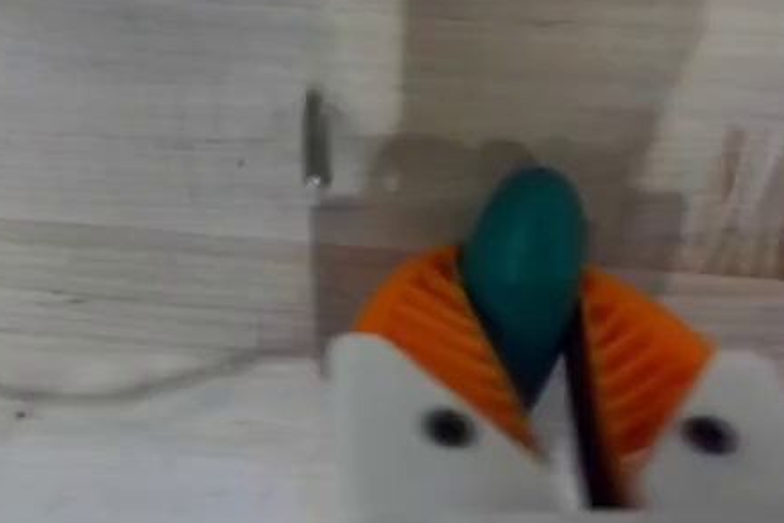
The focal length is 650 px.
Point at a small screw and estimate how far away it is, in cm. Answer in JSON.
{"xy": [312, 138], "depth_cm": 17.2}
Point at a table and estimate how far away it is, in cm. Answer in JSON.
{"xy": [45, 172], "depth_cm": 17.4}
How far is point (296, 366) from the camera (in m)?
0.204
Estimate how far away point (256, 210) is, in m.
0.180
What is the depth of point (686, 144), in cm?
17.5
